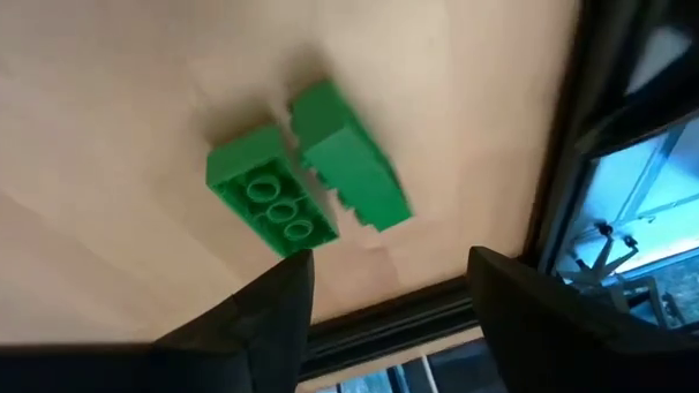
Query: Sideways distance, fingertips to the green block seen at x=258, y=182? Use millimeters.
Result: 51 mm left
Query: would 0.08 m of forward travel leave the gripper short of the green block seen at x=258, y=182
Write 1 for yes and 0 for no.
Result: 0
